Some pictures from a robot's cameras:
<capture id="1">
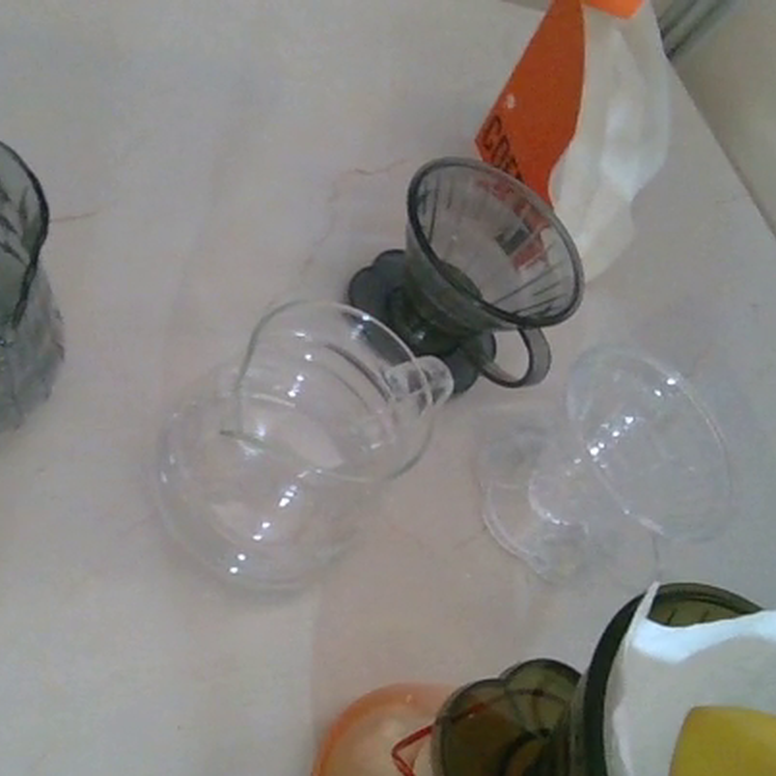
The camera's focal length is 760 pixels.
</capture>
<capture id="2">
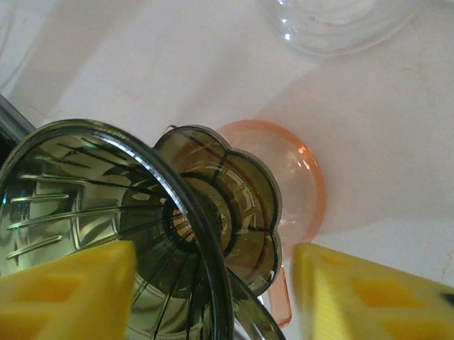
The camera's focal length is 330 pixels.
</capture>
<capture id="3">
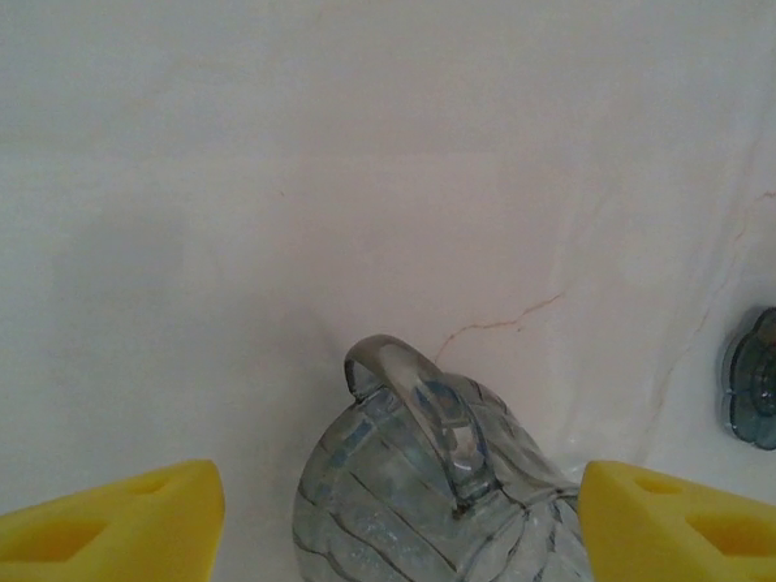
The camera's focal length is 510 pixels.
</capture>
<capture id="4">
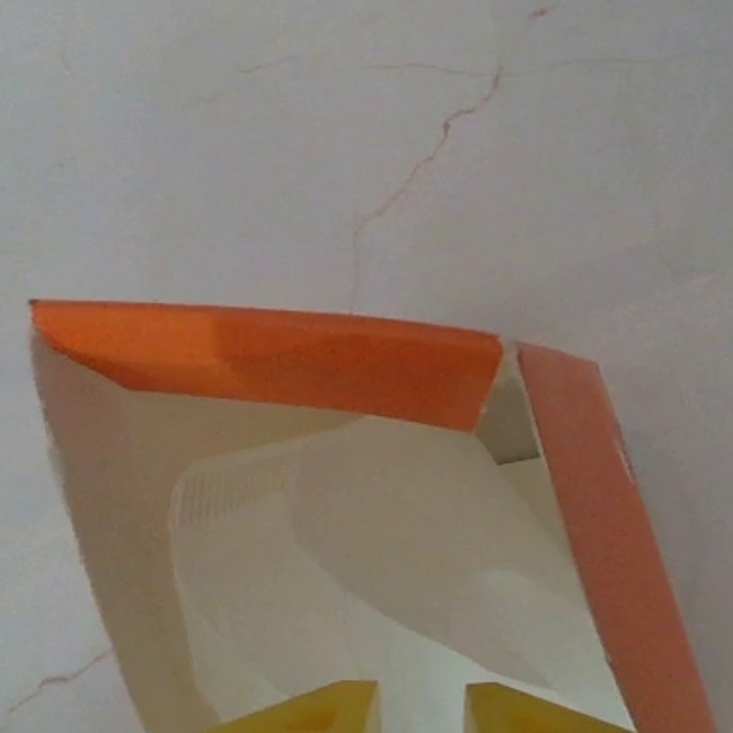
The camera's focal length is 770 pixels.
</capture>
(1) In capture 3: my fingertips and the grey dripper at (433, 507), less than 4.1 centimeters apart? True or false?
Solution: false
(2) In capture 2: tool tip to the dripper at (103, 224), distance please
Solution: Estimated at 7.2 centimeters.
